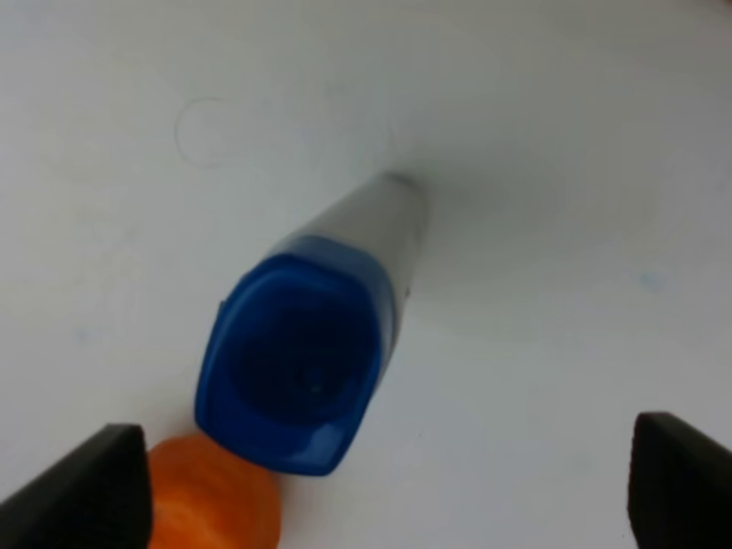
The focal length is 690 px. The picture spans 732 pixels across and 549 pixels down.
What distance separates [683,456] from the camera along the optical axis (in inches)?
4.44

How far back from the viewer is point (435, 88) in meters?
0.287

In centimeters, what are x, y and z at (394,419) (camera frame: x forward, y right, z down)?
(31.9, 1.2, 6.6)

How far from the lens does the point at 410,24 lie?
0.279 m

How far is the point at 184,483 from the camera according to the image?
0.273m

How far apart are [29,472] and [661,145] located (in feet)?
0.872

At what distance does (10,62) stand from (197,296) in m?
0.118

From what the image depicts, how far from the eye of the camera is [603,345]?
1.008 ft

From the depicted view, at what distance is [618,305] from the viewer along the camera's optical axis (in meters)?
0.303

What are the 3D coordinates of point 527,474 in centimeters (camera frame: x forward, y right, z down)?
(32.0, 7.3, 9.1)

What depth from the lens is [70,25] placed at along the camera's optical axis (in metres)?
0.275

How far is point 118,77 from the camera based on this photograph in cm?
27.9

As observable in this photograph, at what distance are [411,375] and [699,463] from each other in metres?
0.210

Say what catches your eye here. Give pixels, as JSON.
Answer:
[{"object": "tube", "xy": [303, 366]}]

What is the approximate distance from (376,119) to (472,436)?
0.148m
